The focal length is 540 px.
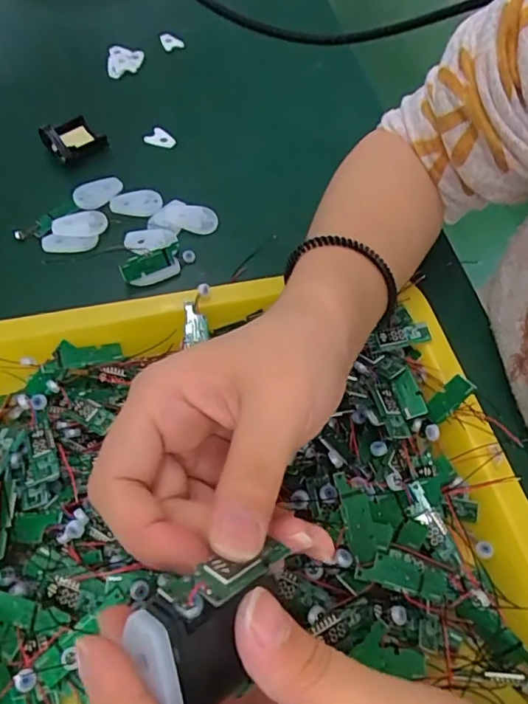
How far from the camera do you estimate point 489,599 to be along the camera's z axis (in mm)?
238

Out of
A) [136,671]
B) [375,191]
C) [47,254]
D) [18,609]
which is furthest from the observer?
[47,254]

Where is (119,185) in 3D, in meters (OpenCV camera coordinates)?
(-0.104, -0.120, 0.391)

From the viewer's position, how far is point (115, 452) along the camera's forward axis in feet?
0.54

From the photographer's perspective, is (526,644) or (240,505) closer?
(240,505)

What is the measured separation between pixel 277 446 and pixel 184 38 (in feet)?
1.54

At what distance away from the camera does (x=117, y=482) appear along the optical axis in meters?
0.16

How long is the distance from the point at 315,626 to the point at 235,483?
0.10 m

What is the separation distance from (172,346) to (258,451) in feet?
0.51

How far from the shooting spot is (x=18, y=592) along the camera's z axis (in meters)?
0.24

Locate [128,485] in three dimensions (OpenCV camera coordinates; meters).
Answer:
(-0.040, 0.039, 0.159)

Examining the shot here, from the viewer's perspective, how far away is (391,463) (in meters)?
0.26

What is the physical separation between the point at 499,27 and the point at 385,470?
0.21 metres

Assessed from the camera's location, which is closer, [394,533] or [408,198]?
[394,533]

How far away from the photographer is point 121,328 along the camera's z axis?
30.1cm

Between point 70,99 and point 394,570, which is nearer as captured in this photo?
point 394,570

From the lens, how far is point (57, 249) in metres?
0.36

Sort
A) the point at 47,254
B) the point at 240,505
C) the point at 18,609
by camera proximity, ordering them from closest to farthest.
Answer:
the point at 240,505
the point at 18,609
the point at 47,254

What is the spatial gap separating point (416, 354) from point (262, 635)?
203 mm

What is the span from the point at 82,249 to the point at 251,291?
128 mm

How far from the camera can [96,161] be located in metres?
0.42

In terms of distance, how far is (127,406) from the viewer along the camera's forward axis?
0.572 ft

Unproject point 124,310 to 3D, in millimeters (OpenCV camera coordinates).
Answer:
(-77, -23, 301)
